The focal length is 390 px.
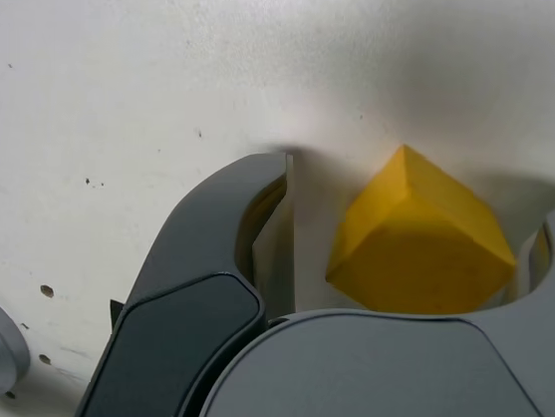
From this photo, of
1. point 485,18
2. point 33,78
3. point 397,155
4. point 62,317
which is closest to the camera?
point 485,18

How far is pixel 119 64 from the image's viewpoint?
14.5 centimetres

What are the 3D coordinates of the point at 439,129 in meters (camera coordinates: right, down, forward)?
(0.053, -0.026, 0.127)

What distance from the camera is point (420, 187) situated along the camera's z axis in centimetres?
11.0

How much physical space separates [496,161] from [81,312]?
0.22 m

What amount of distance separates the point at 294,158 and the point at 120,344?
95mm

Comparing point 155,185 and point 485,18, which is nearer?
point 485,18

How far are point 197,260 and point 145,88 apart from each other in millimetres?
94

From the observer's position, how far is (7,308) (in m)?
0.24

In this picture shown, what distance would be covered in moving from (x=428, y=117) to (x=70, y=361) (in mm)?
258

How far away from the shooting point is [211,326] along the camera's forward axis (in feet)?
0.22

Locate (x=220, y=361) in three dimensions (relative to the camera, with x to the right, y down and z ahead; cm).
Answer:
(-0.9, 2.5, 6.3)

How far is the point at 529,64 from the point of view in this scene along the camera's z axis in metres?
0.11

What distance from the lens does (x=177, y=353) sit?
63 mm

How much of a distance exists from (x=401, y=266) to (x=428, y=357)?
5.8cm

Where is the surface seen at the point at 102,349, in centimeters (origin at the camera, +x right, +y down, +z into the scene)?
(-10.7, 8.6, 23.6)

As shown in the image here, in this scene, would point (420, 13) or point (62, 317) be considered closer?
point (420, 13)

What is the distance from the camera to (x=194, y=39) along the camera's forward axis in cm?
13.3

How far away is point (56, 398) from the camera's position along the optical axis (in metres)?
0.28

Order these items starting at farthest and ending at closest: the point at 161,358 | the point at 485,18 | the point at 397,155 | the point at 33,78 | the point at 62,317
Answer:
the point at 62,317
the point at 33,78
the point at 397,155
the point at 485,18
the point at 161,358

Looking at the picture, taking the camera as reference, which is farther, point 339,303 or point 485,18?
point 339,303

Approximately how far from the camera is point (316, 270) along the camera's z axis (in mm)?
166

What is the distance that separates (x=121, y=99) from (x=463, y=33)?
12.2 centimetres
